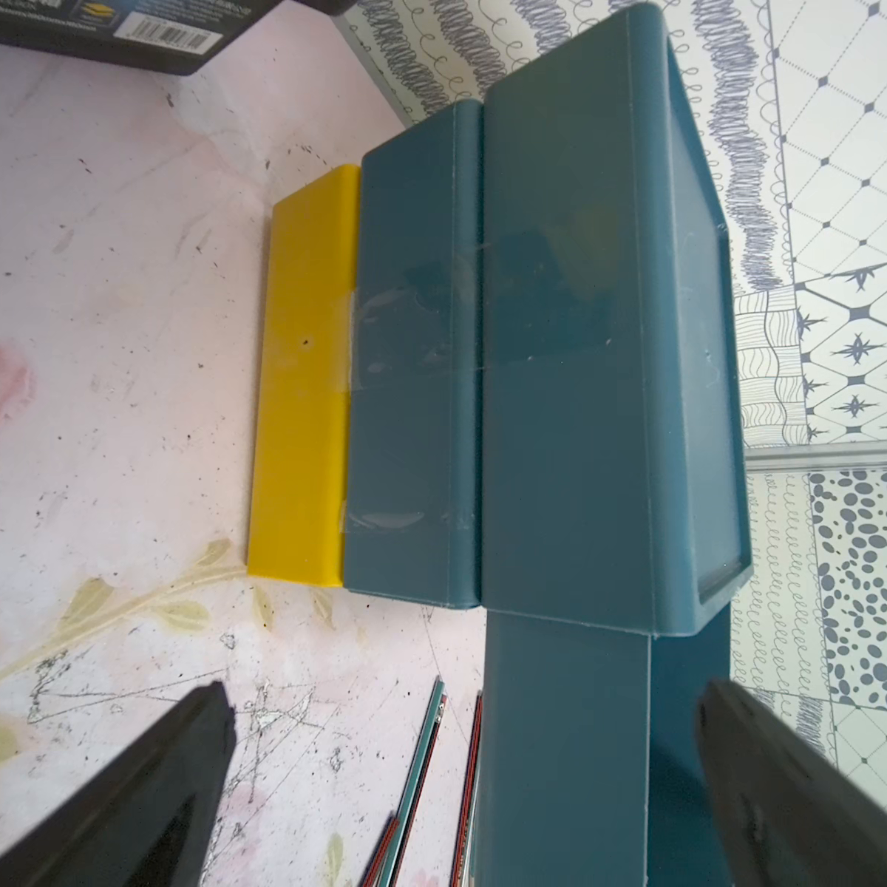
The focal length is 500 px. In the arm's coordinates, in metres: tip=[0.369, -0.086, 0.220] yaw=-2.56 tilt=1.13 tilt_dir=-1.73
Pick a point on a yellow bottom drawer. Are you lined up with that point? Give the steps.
Yellow bottom drawer: at (304, 385)
Where the gripper would land if it went straight down: (66, 640)
Offset right in the image: about 0.064 m
Offset up in the image: about 0.111 m
Image right, in the arm's axes = (cos(yaw), sin(yaw)) = (cos(-2.56), sin(-2.56)) = (-0.836, -0.549)
Image up, in the arm's axes = (-sin(yaw), cos(yaw)) = (0.549, -0.836)
Move = offset right * image right + offset up * image up = 0.064 * (-0.836, -0.549) + 0.111 * (0.549, -0.836) = (0.007, -0.128) m
New position = tip + move = (0.369, -0.086) + (0.007, -0.128) = (0.376, -0.214) m
Distance to move = sqrt(0.007^2 + (-0.128)^2) = 0.128 m
Lined up (within 0.02 m)? 0.128 >= 0.02, so no
